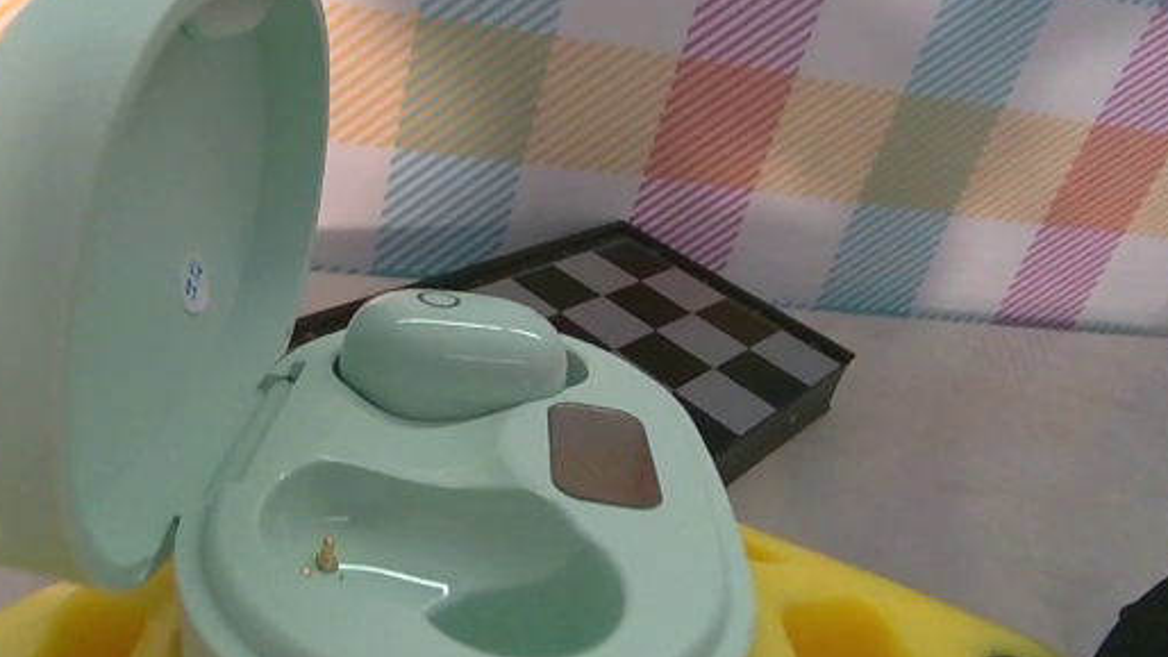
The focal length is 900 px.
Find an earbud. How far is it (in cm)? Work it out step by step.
Position in the image: (432, 355)
Opposite edges: (339, 356), (564, 356)
Apparent span = 564 − 339 = 225 px
Physical span ≈ 2.0 cm
Depth = focal length × physical span ÷ apparent span = 900 × 2.0 ÷ 225 = 8.0 cm
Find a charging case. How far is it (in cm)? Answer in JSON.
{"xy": [512, 587], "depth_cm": 6.3}
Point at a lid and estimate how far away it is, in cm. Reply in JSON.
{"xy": [62, 339], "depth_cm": 4.9}
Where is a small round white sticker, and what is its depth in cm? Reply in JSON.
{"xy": [194, 271], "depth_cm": 8.2}
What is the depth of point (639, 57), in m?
0.576
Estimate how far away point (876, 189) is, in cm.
66.0
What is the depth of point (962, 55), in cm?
62.1
